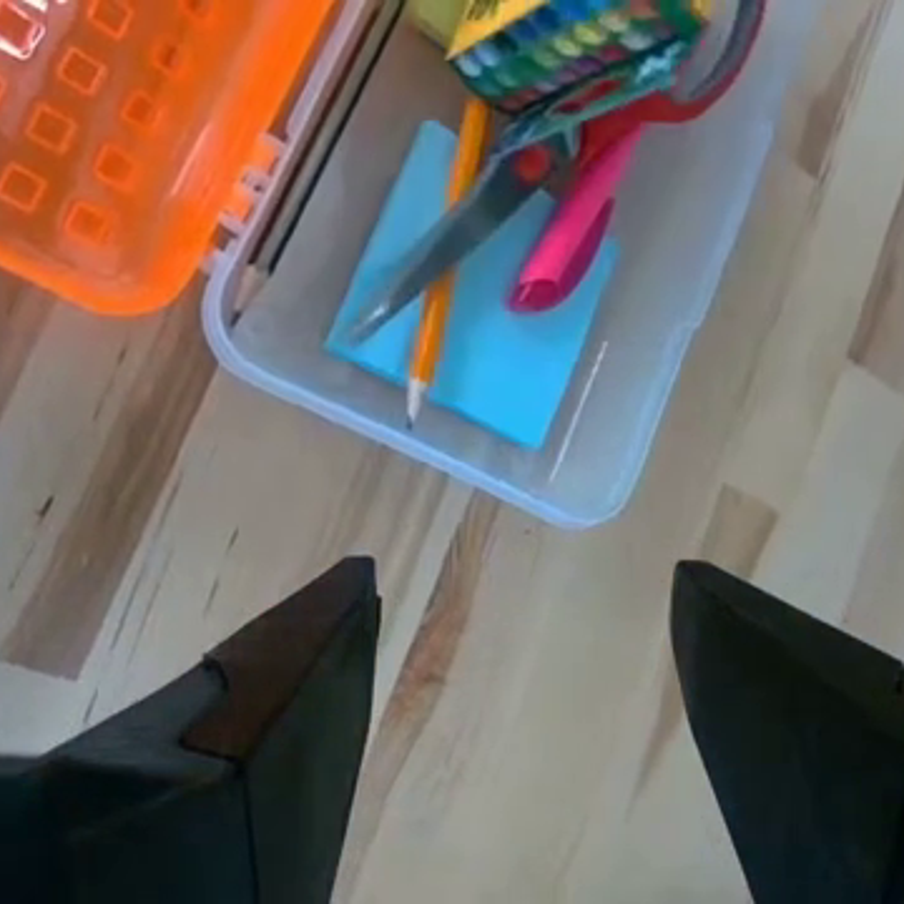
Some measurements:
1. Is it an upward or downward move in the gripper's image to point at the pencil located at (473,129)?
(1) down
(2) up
2
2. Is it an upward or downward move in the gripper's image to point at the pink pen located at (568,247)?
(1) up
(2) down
1
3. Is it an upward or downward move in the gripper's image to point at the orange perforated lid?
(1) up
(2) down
1
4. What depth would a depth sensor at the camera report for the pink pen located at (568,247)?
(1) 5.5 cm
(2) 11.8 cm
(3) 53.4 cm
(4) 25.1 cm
4
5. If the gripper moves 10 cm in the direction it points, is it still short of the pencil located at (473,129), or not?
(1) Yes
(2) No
1
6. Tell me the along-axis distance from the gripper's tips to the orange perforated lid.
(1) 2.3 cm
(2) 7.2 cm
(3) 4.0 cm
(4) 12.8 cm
4
